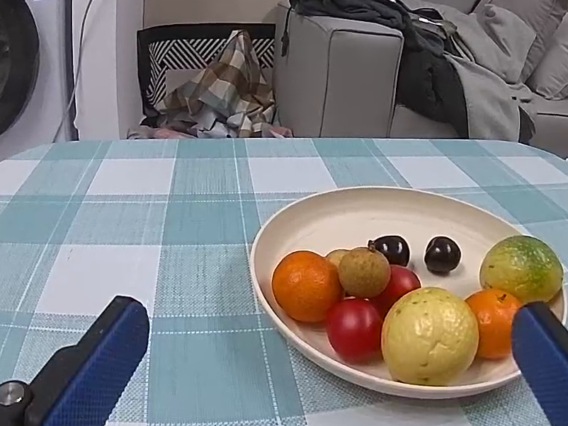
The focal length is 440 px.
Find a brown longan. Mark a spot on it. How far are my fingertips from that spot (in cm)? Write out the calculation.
Where the fingertips would meet: at (327, 287), depth ≈ 13.1 cm
Brown longan: at (363, 270), depth ≈ 21.7 cm
Ahead = object depth - fingertip depth = 21.7 - 13.1 = 8.6 cm
Right of the fingertips ≈ 1.8 cm
Down from the fingertips ≈ 1.4 cm
Straight-line distance = √(ahead² + right² + down²) = √(8.6² + 1.8² + 1.4²) = 8.9 cm
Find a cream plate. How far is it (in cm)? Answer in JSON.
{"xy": [341, 199], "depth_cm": 32.9}
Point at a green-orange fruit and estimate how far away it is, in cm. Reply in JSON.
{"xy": [521, 268], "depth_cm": 22.9}
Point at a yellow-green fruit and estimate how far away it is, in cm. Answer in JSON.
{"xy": [429, 344], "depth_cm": 17.4}
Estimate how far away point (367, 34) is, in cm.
94.5
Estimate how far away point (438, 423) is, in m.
0.179
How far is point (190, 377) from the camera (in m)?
0.191
